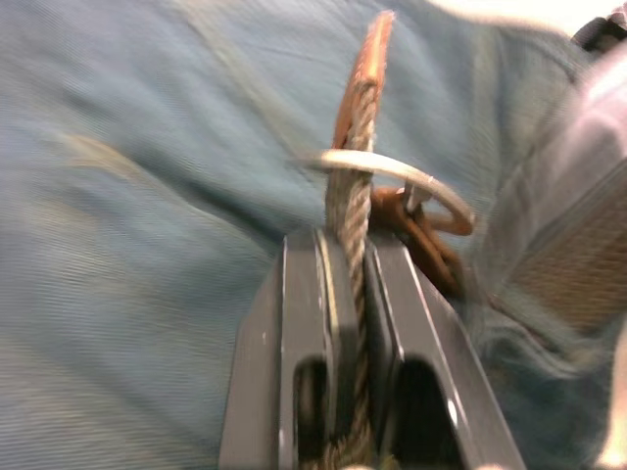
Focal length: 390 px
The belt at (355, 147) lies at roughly 0.077 meters from the camera.
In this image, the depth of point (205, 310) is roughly 0.123 meters.
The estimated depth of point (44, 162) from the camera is 0.133 meters.
